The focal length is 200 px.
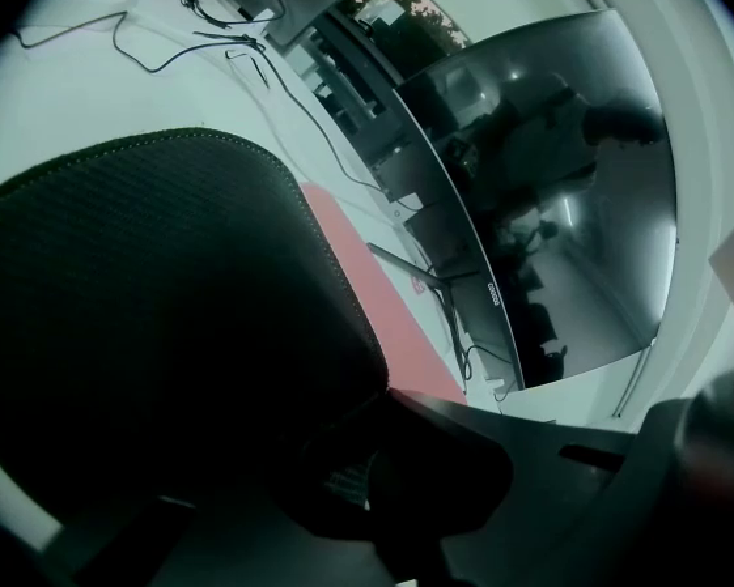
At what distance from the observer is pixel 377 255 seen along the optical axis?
24.8 centimetres

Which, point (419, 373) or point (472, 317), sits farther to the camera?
point (472, 317)

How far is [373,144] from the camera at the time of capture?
0.328 metres

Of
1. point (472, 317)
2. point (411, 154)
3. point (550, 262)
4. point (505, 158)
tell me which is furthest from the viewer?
point (472, 317)

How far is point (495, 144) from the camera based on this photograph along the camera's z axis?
0.545 feet

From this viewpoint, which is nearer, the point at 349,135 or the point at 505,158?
the point at 505,158

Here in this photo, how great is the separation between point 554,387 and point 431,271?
72.2cm

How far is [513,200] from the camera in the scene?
0.631ft

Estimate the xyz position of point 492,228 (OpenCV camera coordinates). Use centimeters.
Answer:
(16.0, -8.5, 22.0)

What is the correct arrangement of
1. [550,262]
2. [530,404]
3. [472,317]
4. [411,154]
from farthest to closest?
1. [530,404]
2. [472,317]
3. [411,154]
4. [550,262]

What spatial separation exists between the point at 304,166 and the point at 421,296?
257 millimetres

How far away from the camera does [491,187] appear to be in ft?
0.639

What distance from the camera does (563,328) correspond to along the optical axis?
0.833 ft

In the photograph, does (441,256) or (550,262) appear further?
(441,256)

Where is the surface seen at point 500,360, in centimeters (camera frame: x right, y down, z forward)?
(38.0, 19.4, 48.4)

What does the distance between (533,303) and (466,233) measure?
163mm

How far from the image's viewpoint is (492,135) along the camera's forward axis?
0.162 m

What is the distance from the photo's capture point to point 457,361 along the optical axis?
1.132ft

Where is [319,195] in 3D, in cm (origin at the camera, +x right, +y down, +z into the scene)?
(-4.9, -10.1, 19.1)

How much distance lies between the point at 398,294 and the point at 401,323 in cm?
4.0

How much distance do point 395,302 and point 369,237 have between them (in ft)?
0.299

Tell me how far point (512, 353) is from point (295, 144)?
0.482 metres

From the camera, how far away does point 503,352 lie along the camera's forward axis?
1.522 ft
